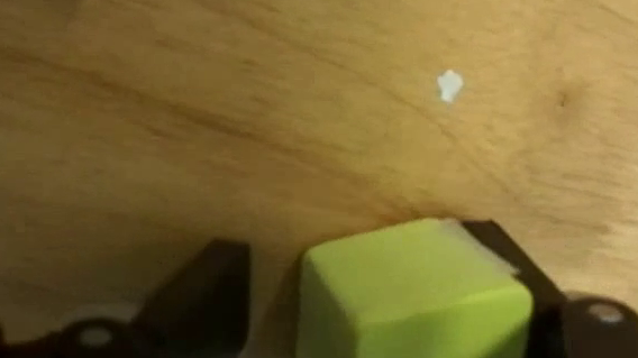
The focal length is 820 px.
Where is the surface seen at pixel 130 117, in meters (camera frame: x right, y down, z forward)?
(-0.035, -0.011, 0.150)

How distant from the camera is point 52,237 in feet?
0.487

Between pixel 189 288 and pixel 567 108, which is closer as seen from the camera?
pixel 189 288

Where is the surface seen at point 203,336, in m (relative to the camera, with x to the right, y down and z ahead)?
(-0.020, 0.027, 0.140)

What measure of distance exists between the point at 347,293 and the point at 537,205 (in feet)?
0.190

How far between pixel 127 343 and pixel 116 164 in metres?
0.046

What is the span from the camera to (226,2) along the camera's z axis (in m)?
0.152

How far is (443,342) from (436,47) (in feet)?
0.194

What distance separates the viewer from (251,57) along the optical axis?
0.156 metres

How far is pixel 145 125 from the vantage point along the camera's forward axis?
15.1 cm

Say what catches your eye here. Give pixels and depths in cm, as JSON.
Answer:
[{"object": "yellow-green block", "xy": [417, 345], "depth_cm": 14.3}]

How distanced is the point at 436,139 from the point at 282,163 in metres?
0.033

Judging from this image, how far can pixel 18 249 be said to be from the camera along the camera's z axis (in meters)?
0.147

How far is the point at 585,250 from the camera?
0.192 metres

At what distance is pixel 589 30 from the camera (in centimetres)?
17.9

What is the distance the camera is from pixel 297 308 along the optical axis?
0.557 ft

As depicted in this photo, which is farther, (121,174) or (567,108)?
(567,108)
